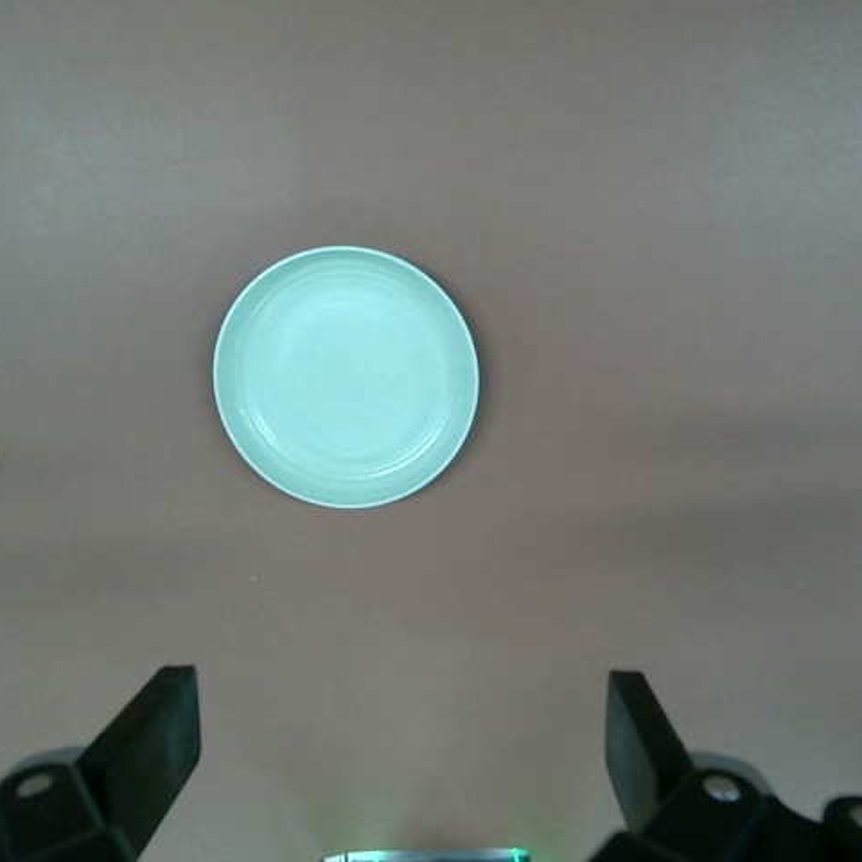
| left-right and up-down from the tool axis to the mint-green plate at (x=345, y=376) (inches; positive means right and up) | -2.8, 2.4 |
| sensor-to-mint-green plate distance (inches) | 21.3 |
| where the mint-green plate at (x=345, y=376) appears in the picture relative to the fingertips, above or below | above |
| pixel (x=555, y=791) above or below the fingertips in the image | below |
